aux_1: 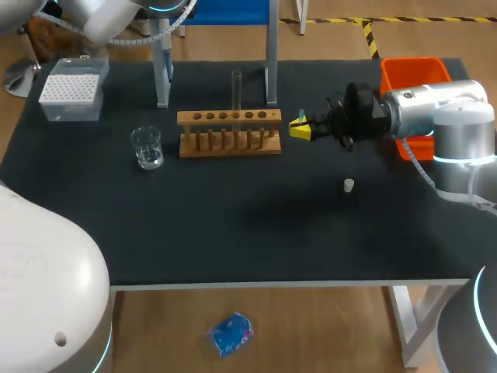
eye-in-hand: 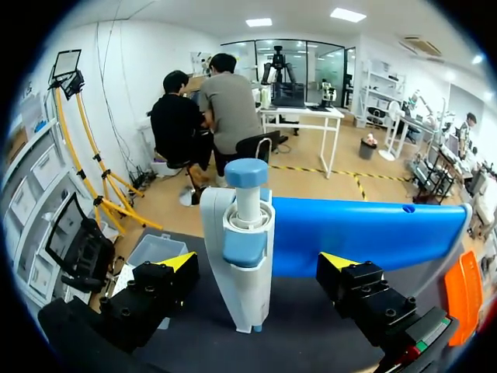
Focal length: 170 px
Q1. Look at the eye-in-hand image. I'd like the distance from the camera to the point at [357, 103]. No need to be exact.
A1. 3.2 m.

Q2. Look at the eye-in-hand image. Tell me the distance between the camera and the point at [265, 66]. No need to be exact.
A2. 2.1 m.

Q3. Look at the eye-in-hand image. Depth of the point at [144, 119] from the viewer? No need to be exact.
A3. 1.5 m.

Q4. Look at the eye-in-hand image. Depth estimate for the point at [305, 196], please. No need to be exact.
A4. 1.6 m.

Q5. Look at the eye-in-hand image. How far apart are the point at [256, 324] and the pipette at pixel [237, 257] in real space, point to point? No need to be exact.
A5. 0.1 m.

